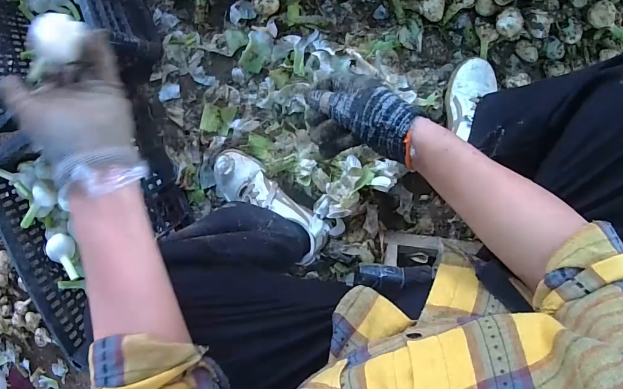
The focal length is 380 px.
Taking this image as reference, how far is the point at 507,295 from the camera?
0.326 metres

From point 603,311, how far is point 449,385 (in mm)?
119

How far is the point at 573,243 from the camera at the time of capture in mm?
243

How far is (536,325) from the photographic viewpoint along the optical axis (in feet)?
0.711

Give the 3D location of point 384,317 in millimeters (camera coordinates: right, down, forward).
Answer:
(71, 118, 345)

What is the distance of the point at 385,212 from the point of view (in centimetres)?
70.6

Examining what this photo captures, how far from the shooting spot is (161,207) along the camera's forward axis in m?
0.630

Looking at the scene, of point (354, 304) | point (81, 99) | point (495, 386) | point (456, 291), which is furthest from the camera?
point (354, 304)

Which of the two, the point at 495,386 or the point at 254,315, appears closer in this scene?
the point at 495,386

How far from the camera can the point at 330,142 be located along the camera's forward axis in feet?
1.379

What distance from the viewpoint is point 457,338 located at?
24.4 cm

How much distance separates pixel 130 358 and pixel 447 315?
0.274 m

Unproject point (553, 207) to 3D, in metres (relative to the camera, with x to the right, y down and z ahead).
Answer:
(0.205, 0.010, 0.272)

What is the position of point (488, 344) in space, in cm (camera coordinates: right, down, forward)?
(12.1, 10.0, 22.1)

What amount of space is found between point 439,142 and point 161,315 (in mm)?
268

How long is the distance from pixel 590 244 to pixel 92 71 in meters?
0.440

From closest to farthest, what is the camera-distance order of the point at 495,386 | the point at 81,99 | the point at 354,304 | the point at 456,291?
the point at 495,386 < the point at 81,99 < the point at 456,291 < the point at 354,304

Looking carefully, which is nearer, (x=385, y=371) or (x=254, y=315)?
(x=385, y=371)

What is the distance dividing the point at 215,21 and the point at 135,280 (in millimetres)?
549

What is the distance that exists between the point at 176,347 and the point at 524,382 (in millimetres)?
243

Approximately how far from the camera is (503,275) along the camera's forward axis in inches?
13.34

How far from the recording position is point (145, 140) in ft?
2.098
